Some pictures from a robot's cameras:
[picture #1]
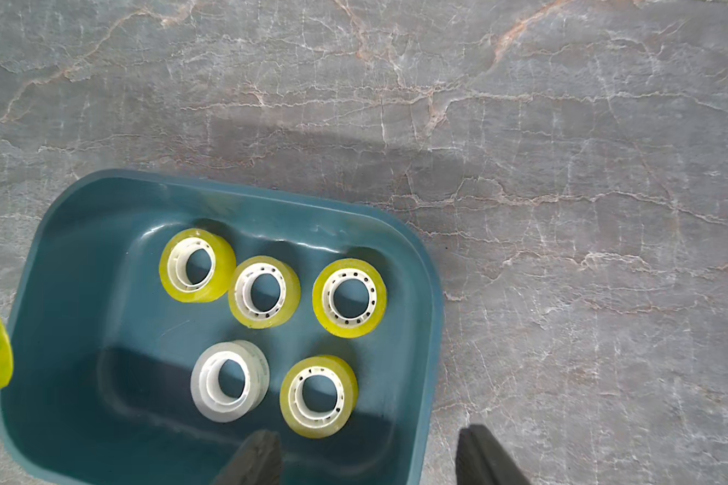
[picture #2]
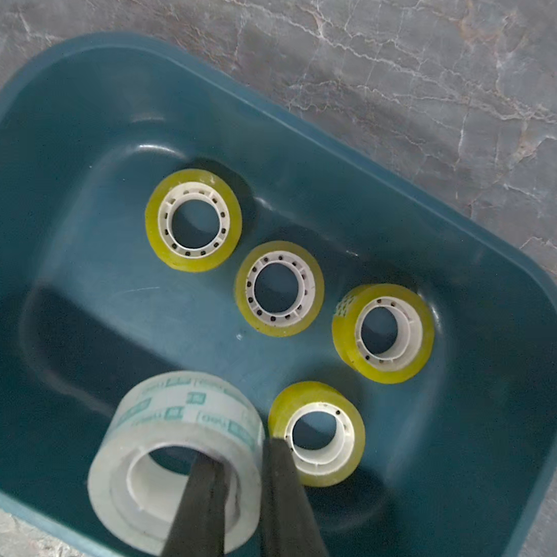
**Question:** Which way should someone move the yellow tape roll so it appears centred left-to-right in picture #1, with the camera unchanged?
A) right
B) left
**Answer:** A

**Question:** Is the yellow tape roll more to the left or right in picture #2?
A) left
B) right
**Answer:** A

